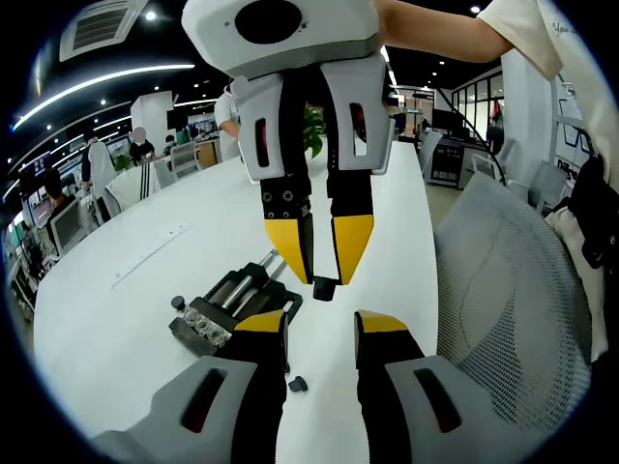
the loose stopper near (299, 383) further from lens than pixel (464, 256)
No
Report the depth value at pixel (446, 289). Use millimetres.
Somewhere near 265 millimetres.
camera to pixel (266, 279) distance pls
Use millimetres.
Estimated at 275 millimetres.
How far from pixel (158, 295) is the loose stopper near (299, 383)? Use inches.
Just about 11.5 inches.
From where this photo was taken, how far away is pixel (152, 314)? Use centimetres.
Pixel (152, 314) sits about 23.1 centimetres away.
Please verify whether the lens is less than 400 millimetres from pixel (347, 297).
Yes
